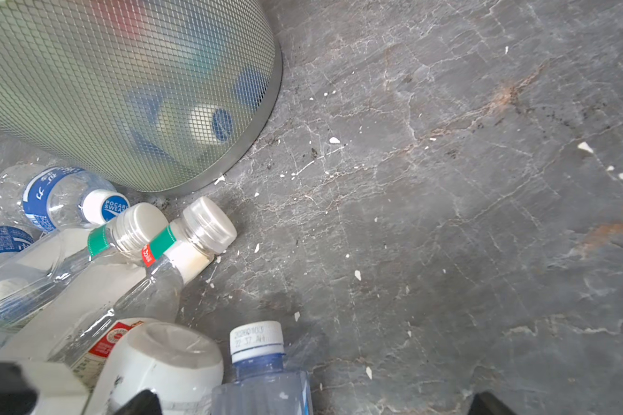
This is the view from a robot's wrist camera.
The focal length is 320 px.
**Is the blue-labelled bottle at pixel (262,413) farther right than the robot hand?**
No

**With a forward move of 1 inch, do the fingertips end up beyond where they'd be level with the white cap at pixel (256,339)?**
No

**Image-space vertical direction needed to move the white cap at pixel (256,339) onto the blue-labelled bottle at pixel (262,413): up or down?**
down

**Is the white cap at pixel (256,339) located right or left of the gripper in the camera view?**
left

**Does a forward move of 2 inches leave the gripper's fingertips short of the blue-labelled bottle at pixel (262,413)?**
No

